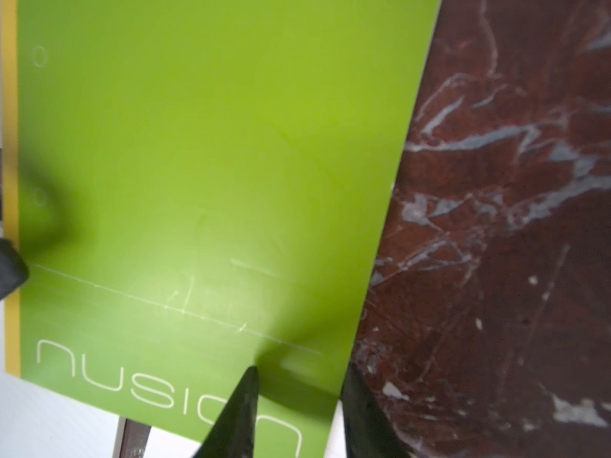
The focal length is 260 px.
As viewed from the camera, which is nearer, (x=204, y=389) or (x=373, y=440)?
(x=373, y=440)

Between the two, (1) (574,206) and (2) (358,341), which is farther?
(2) (358,341)

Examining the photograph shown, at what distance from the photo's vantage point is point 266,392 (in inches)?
3.80

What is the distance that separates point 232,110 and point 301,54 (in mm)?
26

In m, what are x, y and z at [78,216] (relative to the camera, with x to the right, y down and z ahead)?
(-0.085, -0.004, 0.094)

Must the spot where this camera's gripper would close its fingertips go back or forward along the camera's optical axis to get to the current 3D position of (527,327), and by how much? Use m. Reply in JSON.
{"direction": "back", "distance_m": 0.018}

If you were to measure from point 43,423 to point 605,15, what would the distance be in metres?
0.32

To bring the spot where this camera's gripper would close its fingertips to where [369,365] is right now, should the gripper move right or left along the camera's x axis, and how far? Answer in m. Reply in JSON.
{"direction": "right", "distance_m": 0.025}

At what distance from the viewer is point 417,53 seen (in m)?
0.07

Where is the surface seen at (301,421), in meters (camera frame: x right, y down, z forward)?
(-0.002, 0.068, 0.097)

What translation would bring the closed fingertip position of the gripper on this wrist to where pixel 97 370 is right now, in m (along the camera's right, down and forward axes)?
(-0.085, 0.004, 0.009)

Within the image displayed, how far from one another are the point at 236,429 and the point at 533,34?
4.79 inches

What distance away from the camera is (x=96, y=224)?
93 mm

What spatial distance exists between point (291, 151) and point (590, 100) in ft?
0.26

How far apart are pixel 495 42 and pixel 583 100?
1.01 inches

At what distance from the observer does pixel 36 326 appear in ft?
0.35

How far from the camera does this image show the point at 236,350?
9.5 centimetres

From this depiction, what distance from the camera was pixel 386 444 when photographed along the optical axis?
61 mm

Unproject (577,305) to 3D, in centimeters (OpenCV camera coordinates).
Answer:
(7.4, 2.0, 7.2)

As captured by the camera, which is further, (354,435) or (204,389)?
(204,389)

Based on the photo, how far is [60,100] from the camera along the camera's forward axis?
0.09 m

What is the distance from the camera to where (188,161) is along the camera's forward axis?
85mm

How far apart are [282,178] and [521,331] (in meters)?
0.08

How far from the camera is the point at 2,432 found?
189 millimetres

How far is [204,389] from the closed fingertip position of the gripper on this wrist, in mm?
39
